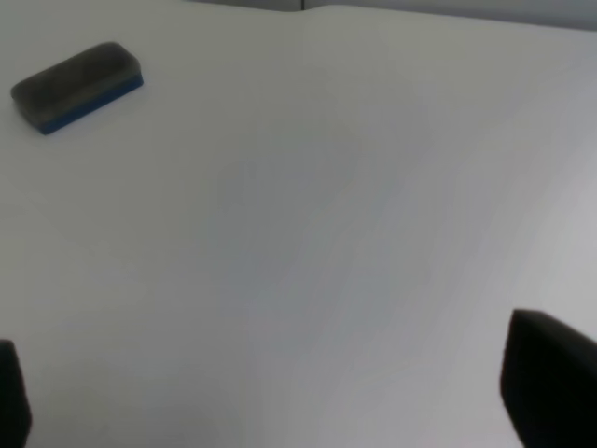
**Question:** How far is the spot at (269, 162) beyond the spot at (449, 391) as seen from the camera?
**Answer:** The spot at (269, 162) is 4.2 inches farther back.

